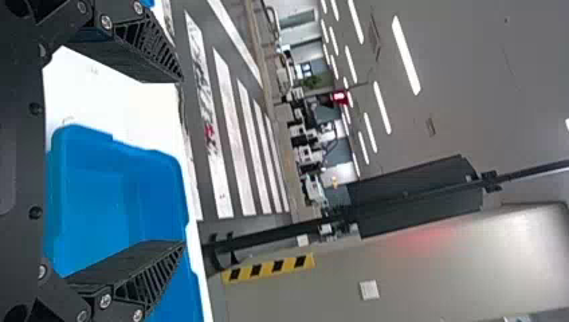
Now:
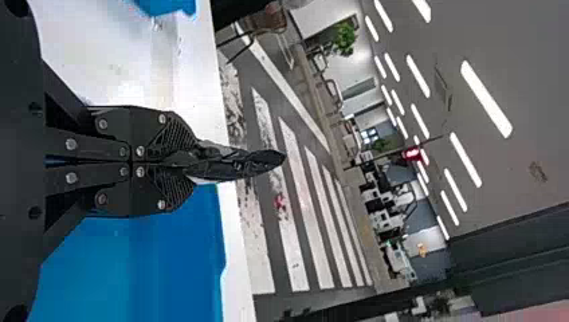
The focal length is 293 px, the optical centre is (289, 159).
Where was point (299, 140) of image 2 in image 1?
[232, 71]
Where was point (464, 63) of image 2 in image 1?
[395, 18]
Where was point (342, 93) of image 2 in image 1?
[281, 22]
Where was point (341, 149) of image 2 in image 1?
[273, 84]
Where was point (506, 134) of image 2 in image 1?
[416, 92]
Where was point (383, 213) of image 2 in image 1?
[305, 149]
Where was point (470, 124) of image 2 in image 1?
[391, 76]
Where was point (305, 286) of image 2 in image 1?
[230, 213]
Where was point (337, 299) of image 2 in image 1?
[257, 225]
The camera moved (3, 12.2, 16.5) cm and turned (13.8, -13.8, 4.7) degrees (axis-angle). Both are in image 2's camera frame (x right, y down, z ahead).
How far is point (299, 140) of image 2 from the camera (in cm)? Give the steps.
Match in image 1: (232, 71)
Lens distortion: small
Without the rotation = (232, 71) rotated by (-13.8, 13.8, -4.7) degrees = (301, 147)
Parallax in y = 147 − 140 = 7 px, too small to triangulate
Estimated depth ≈ 474.9 cm
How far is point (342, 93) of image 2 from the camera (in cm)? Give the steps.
Match in image 1: (281, 22)
Lens distortion: small
Without the rotation = (281, 22) rotated by (-13.8, 13.8, -4.7) degrees = (343, 97)
Parallax in y = 97 − 93 = 4 px, too small to triangulate
Estimated depth ≈ 809.2 cm
